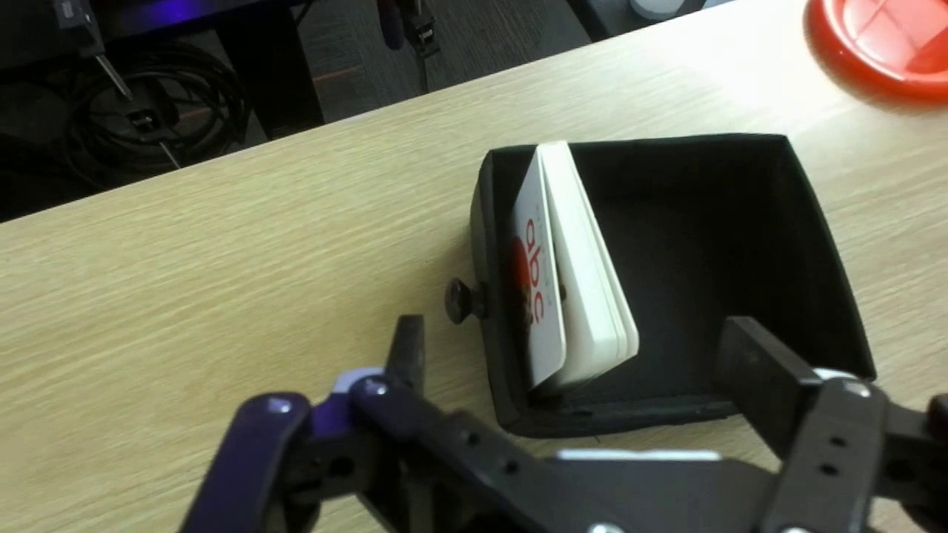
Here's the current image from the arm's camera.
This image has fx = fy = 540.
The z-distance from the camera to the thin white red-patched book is 21 cm.
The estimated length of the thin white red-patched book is 10 cm.
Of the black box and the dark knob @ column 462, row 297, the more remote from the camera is the black box.
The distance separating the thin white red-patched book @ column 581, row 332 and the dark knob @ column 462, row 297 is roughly 7 cm.
